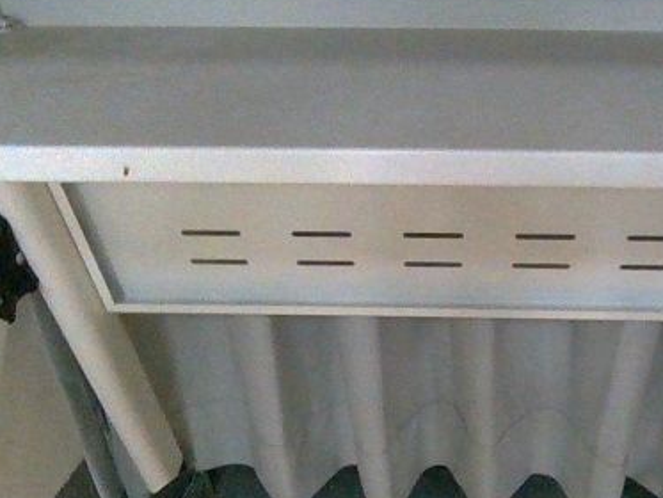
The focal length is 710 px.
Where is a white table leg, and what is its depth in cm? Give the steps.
Location: (89, 335)
Edges: (67, 340), (114, 314)
Size in pixels = sqrt((114 - 67)**2 + (340 - 314)**2) = 54 px
Actual size ~ 4.1 cm
Distance = focal length * actual size / size in pixels = 710 * 4.1 / 54 = 53.9 cm
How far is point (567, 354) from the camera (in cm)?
74.6
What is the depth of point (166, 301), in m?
0.567
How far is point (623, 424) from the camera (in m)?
0.719
